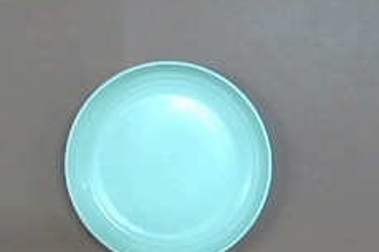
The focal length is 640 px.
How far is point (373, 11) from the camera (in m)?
0.614
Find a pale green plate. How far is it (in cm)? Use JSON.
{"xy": [168, 164], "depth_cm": 62.4}
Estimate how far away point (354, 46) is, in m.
0.618
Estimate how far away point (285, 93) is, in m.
0.624
